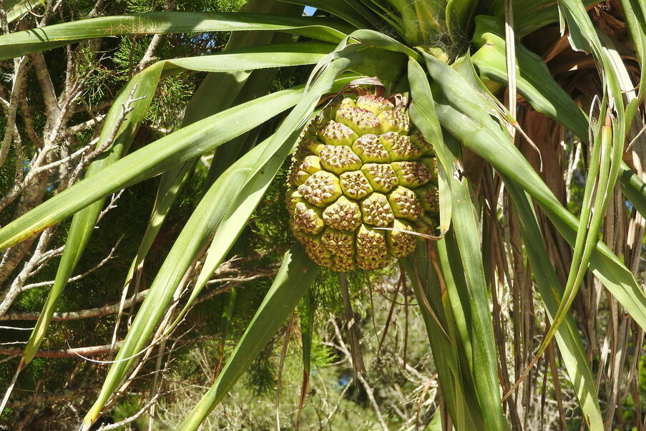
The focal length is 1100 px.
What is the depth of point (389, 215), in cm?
118.4
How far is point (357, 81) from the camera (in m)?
1.309
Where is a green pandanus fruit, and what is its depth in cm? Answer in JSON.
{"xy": [362, 185], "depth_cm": 117.9}
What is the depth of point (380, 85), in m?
1.337
